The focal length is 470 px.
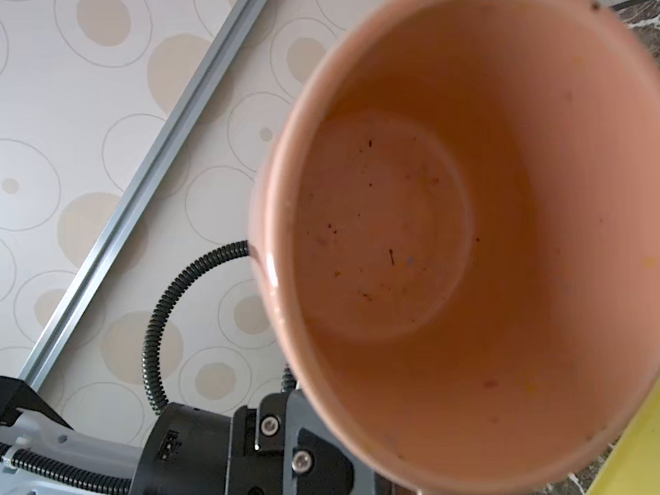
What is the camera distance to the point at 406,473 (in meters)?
0.08

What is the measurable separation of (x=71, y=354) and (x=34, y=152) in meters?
0.25

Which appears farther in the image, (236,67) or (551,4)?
(236,67)

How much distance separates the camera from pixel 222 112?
67.3 cm

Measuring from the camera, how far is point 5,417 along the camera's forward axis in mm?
350

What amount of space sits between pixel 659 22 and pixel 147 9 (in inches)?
25.36

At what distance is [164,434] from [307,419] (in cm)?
11.8

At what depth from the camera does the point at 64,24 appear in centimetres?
62.2

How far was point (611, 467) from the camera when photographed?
33.8 cm

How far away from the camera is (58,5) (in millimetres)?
617

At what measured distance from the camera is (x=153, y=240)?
0.68 m

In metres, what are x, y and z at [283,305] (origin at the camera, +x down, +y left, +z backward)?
(0.008, 0.006, -0.071)

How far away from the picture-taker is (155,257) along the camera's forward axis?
688mm

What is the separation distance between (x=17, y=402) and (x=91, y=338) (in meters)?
0.35

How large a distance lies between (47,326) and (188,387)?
0.645 ft

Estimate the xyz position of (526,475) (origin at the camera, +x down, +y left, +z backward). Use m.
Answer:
(0.040, -0.037, -0.083)

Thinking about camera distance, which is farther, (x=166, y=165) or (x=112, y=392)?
(x=112, y=392)

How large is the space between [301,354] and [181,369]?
0.70m

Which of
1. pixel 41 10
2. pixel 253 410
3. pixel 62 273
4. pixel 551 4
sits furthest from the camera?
pixel 62 273

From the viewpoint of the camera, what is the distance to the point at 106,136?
0.65m

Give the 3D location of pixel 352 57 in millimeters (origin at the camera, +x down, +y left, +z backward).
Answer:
(-26, -4, -70)

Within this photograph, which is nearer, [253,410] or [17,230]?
[253,410]

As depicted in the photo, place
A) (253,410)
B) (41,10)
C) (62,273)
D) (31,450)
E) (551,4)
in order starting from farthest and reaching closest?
(62,273), (41,10), (31,450), (253,410), (551,4)
